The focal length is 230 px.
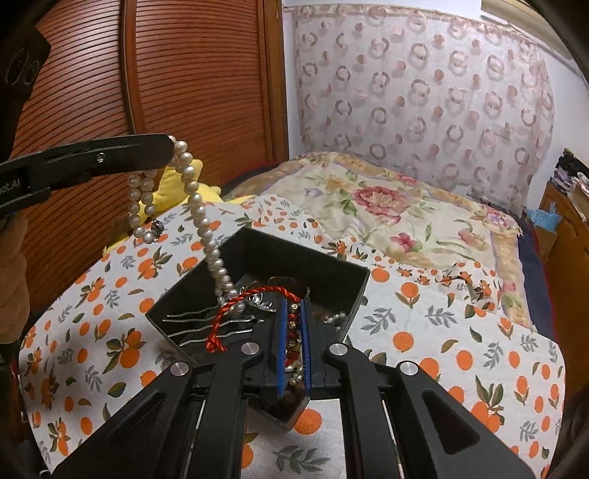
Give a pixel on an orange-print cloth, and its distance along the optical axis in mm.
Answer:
(459, 331), 170 mm

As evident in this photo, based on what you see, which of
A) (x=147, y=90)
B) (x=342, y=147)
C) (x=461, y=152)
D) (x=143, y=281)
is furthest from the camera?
(x=342, y=147)

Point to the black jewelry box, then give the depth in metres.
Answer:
[338, 272], 0.181 metres

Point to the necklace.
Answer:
(201,210)

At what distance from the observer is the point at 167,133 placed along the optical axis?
669mm

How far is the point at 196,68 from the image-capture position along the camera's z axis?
626mm

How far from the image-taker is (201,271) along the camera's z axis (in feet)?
0.605

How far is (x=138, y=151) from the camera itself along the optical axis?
3.26 inches

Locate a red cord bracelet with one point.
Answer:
[218, 323]

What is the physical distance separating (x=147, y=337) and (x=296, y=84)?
2249mm

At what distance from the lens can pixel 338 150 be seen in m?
1.936

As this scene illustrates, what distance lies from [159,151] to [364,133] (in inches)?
78.26

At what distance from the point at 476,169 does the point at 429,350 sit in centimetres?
189.0

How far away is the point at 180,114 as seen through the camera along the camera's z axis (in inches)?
26.69

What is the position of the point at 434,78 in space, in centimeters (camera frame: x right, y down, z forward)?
(106.0, -127.7, 108.6)

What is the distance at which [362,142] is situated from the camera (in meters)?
1.765

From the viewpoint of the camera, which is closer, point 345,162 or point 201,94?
point 201,94

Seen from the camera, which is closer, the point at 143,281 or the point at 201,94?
the point at 143,281

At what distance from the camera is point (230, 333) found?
0.180 metres

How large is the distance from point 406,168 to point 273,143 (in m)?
1.173

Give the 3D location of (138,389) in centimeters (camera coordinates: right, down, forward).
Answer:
(-14.1, 12.8, 14.0)

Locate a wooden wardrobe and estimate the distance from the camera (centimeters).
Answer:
(166, 74), 53.9 centimeters
